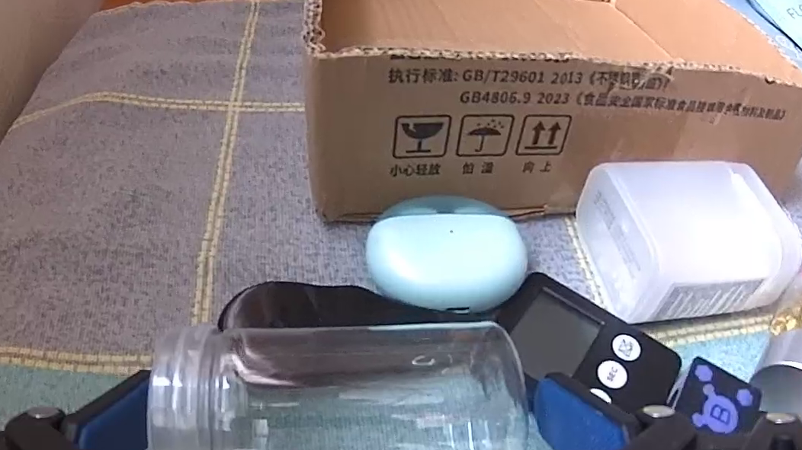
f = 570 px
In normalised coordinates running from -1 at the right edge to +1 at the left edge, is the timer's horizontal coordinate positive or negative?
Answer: negative
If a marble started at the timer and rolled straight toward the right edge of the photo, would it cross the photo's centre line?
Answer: no
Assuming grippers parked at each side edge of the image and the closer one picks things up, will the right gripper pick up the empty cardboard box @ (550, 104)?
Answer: yes
